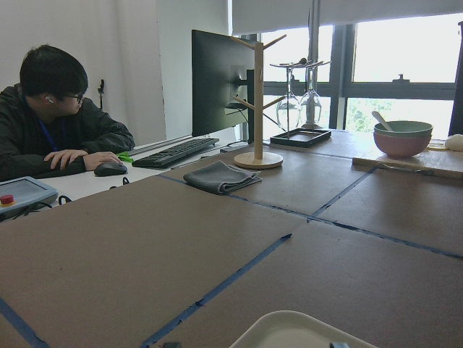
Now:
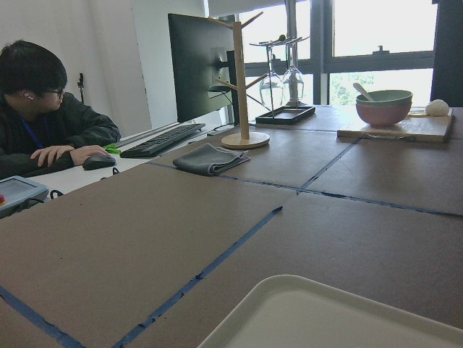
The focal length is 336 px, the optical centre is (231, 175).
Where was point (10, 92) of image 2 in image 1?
[31, 94]
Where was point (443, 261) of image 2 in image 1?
[459, 310]
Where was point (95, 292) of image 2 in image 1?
[91, 309]
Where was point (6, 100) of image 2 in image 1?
[27, 101]
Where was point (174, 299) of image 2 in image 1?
[171, 325]
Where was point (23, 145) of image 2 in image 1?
[38, 146]
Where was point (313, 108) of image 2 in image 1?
[329, 132]
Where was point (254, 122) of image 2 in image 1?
[268, 142]
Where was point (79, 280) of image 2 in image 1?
[76, 294]
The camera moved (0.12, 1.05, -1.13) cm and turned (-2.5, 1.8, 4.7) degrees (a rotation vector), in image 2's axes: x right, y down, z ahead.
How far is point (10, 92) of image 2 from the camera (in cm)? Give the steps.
In image 1: (31, 94)
Lens distortion: small
With the camera's turn undone = (31, 94) rotated by (2.5, -1.8, -4.7) degrees = (7, 94)
Shift in x = 7 - 10 = -3 px, too small to triangulate
Depth by eye: about 119.1 cm
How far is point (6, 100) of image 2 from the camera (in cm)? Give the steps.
In image 1: (27, 101)
Lens distortion: small
With the camera's turn undone = (27, 101) rotated by (2.5, -1.8, -4.7) degrees = (4, 102)
Shift in x = 4 - 6 = -2 px, too small to triangulate
Depth by eye: about 121.3 cm
